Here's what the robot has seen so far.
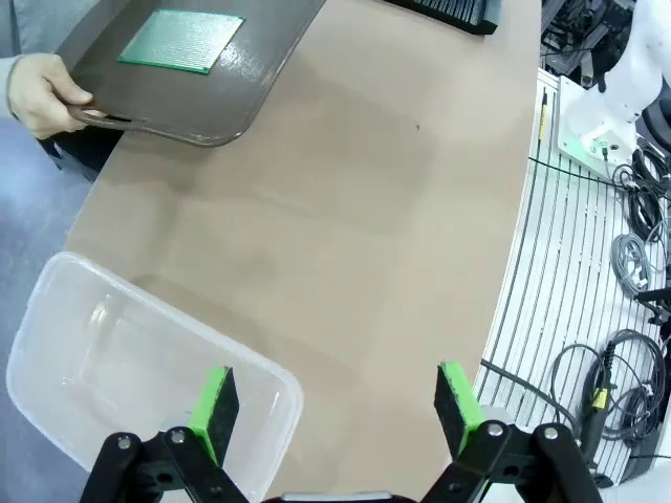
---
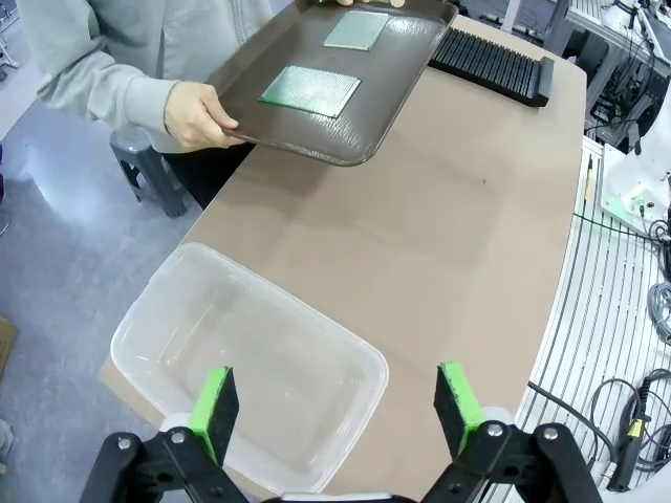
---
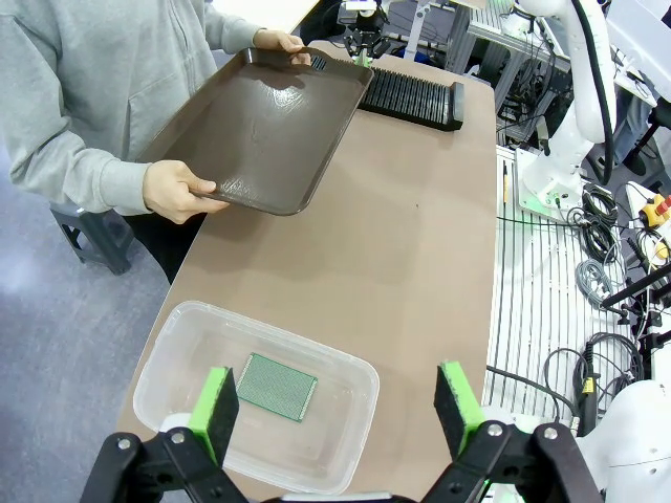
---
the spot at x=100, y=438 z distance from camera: 47.7 in
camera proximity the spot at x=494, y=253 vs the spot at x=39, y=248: the spot at x=494, y=253
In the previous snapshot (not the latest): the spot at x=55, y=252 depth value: 62.1 in
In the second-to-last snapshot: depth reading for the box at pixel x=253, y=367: 20.1 in
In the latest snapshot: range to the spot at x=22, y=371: 50.1 in
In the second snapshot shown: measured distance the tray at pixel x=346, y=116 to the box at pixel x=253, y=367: 14.1 in
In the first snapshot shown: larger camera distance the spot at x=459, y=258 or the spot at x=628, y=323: the spot at x=628, y=323
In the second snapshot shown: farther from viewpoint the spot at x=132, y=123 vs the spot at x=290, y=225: the spot at x=290, y=225
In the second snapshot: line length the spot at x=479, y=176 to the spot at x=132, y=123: 22.7 in
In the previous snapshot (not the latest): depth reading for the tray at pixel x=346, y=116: 17.2 in
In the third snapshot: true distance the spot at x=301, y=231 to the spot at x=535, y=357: 24.1 in
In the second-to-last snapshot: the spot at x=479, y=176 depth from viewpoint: 25.3 in
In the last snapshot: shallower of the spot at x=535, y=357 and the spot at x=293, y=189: the spot at x=293, y=189
